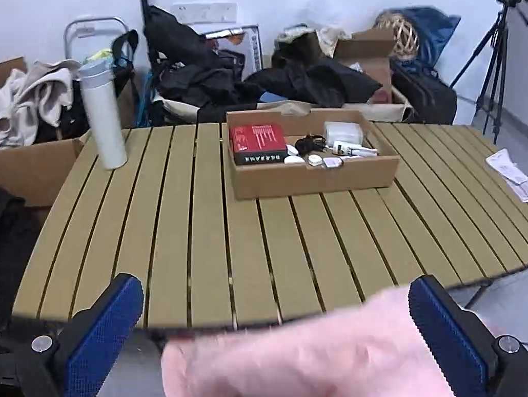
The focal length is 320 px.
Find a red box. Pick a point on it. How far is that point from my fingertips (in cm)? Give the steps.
Where the fingertips would meet: at (273, 267), depth ≈ 13.1 cm
Red box: at (257, 144), depth ≈ 63.0 cm
Forward = object depth − fingertip depth = 63.0 − 13.1 = 49.9 cm
Right of the fingertips ≈ -3.4 cm
Down from the fingertips ≈ -11.7 cm
Total distance = √(forward² + right² + down²) = √(49.9² + (-3.4)² + (-11.7)²) = 51.4 cm
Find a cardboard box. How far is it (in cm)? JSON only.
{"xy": [312, 177], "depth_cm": 55.3}
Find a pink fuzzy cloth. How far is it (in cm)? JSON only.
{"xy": [318, 366], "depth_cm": 28.2}
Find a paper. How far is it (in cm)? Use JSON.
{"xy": [513, 174], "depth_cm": 67.6}
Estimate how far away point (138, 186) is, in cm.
57.0
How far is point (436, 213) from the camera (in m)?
0.55
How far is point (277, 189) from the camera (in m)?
0.56
